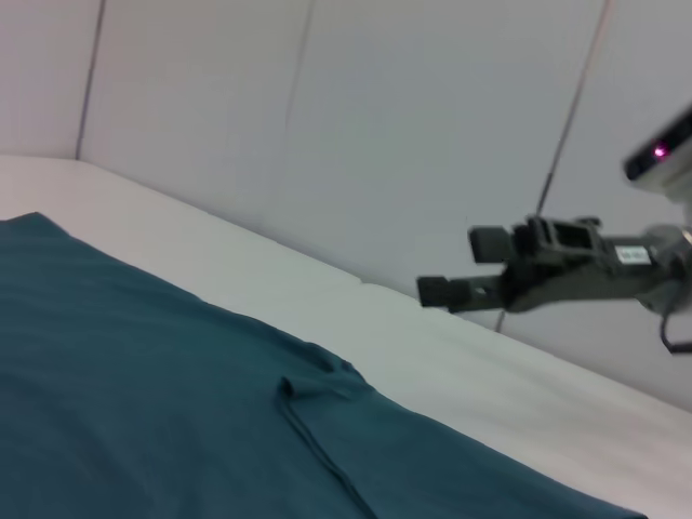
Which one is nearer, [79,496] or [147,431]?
[79,496]

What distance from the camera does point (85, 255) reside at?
2.171 ft

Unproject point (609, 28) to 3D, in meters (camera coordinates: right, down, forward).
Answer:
(0.313, -0.273, 0.771)

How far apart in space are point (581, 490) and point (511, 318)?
372 millimetres

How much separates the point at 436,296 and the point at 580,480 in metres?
0.176

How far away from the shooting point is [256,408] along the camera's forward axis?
1.492 ft

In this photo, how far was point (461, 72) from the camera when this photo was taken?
0.854 meters

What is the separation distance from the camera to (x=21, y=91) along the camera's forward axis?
104.0cm

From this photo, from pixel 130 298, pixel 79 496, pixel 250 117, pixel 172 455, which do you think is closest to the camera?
pixel 79 496

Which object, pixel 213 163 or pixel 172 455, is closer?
pixel 172 455

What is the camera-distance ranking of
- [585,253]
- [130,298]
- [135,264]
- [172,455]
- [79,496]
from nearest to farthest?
[79,496], [172,455], [585,253], [130,298], [135,264]

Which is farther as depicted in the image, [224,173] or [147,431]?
[224,173]

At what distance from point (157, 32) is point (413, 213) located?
0.527 meters

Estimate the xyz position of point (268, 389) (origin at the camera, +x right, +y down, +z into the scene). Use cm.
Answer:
(-5.2, 9.3, 48.5)

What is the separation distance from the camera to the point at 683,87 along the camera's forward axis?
2.434ft

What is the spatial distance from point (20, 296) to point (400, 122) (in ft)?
1.792

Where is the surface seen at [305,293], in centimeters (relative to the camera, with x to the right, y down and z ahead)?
(-4.0, 3.5, 77.5)

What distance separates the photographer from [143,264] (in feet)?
2.310

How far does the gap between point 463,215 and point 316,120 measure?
10.24 inches

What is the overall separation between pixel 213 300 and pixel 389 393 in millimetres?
209

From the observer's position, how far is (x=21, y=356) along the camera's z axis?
43.7 cm

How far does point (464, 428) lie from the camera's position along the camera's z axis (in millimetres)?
536

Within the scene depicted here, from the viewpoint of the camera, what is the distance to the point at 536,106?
815mm
